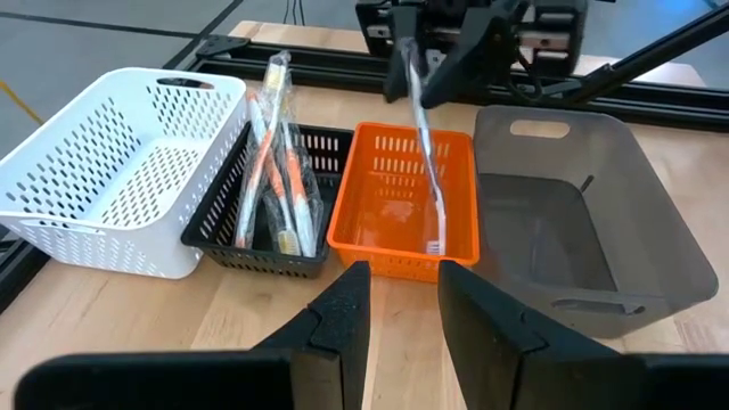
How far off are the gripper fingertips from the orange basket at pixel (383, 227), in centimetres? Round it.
24 cm
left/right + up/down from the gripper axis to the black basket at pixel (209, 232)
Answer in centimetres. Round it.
14 cm left, 7 cm down
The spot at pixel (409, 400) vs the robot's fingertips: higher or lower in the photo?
lower
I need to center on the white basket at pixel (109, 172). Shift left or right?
left
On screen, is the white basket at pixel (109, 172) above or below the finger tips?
above
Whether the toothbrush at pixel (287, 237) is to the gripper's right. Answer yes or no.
no
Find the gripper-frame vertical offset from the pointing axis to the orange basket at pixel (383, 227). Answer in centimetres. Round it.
8 cm down
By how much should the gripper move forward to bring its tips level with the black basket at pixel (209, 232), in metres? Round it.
0.18 m
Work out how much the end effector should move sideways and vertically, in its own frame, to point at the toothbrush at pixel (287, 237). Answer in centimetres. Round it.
8 cm left, 8 cm down
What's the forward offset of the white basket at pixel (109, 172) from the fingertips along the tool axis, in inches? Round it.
10 in
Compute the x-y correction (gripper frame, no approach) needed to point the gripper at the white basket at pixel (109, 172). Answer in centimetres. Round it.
27 cm left, 4 cm down
